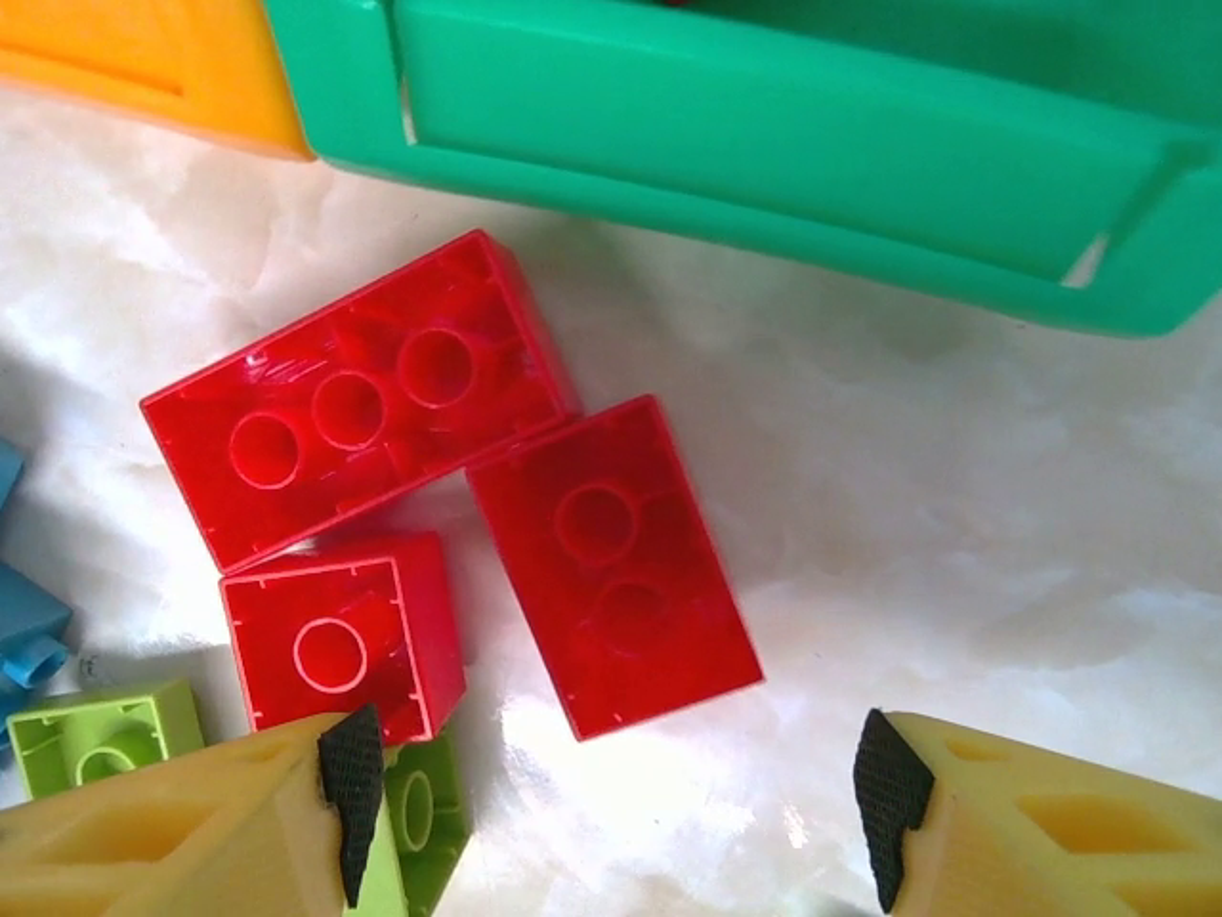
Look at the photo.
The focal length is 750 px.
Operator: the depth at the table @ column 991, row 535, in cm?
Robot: The camera is 13.2 cm from the table @ column 991, row 535.
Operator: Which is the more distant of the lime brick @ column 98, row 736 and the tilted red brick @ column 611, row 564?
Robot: the lime brick
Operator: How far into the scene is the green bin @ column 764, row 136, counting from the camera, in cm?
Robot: That's 9.1 cm.
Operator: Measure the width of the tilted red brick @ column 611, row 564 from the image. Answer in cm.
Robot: Maybe 3.2 cm.
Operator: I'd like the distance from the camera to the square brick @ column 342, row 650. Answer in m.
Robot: It's roughly 0.127 m from the lens.
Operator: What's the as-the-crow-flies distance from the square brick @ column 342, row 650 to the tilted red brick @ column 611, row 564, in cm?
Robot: The distance is about 4.9 cm.
